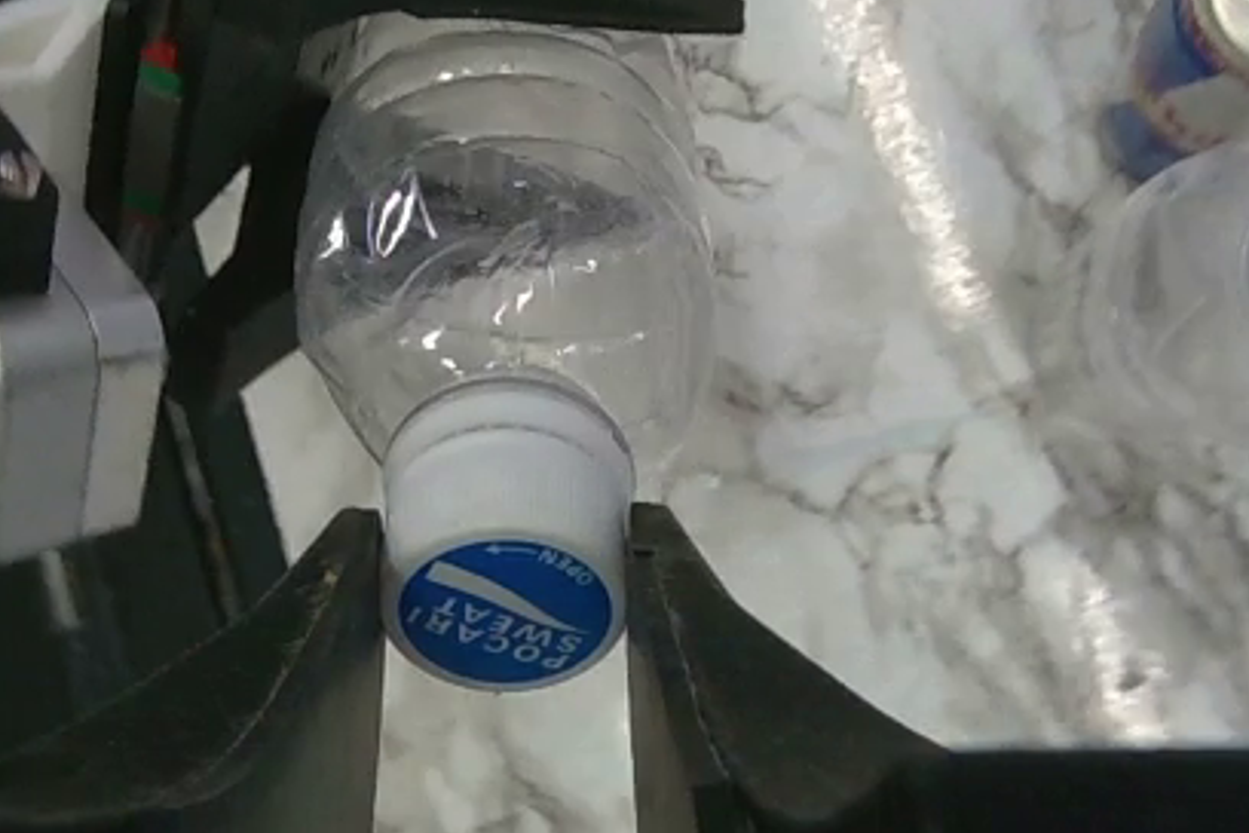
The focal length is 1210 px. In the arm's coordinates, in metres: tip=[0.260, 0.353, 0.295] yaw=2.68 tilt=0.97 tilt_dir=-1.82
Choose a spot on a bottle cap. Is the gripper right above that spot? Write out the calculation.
Bottle cap: pixel (506, 476)
Where the gripper would land: (778, 478)
Gap right in the image ≈ 0.008 m (measured in the arm's xy plane; from this camera angle, the point appears left of the landing spot)
Gap up in the image ≈ 0.007 m
Image right, in the arm's axes = (cos(yaw), sin(yaw)) = (cos(2.68), sin(2.68)) = (-0.895, 0.445)
Image up, in the arm's axes = (-sin(yaw), cos(yaw)) = (-0.445, -0.895)
Move = gap right · image right + gap up · image up = 0.008 · (-0.895, 0.445) + 0.007 · (-0.445, -0.895) = (-0.010, -0.003) m
Goal = tip + move = (0.260, 0.353) + (-0.010, -0.003) = (0.250, 0.350) m
Distance to move = √((-0.010)² + (-0.003)²) = 0.010 m
Lined up (within 0.02 m)? 0.010 < 0.02, so yes
